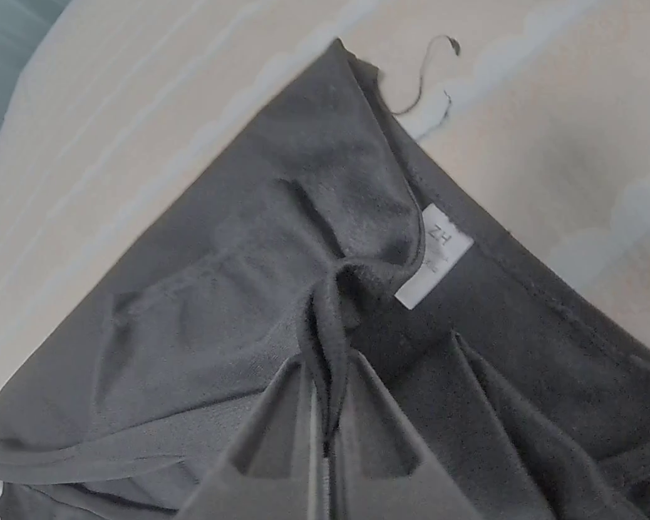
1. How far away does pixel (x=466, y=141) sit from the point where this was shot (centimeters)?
I'd estimate 10.9 cm.
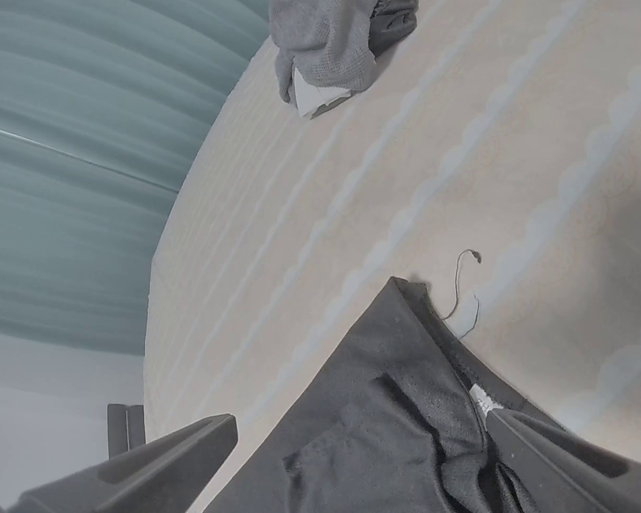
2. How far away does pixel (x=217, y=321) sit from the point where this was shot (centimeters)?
I'd estimate 40.6 cm.
